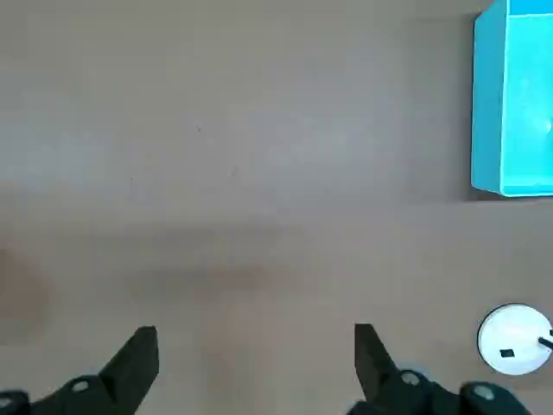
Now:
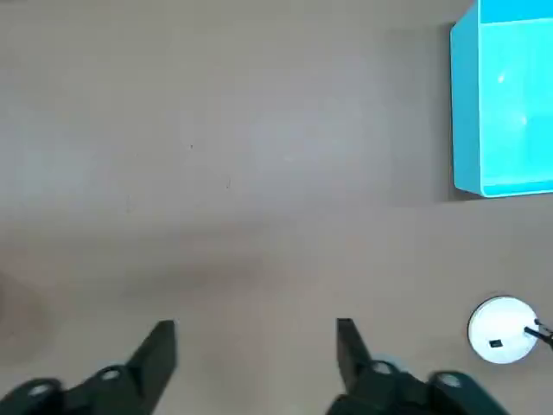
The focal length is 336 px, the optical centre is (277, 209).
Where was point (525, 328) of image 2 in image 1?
[539, 339]
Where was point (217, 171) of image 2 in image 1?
[225, 158]
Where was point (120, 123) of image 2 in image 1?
[129, 104]
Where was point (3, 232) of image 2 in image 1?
[7, 210]
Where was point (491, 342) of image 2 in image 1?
[502, 352]
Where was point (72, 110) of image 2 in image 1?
[81, 89]
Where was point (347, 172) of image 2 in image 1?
[360, 166]
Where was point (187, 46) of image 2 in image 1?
[200, 28]
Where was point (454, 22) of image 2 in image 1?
[479, 13]
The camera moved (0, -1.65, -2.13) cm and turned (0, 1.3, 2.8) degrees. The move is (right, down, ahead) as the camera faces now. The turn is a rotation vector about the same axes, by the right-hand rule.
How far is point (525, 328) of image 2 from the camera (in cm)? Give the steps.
In image 1: (539, 339)
Lens distortion: small
Corrected for the turn = (539, 339) rotated by (0, -1.3, -2.8) degrees = (533, 324)
Disparity in x = 533 - 525 = 8 px, too small to triangulate
Depth by eye ~ 67.7 cm
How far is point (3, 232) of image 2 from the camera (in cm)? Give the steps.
In image 1: (7, 210)
Lens distortion: small
Corrected for the turn = (7, 210) rotated by (0, -1.3, -2.8) degrees = (-5, 224)
Disparity in x = -5 - 3 = -8 px, too small to triangulate
Depth by eye ~ 63.8 cm
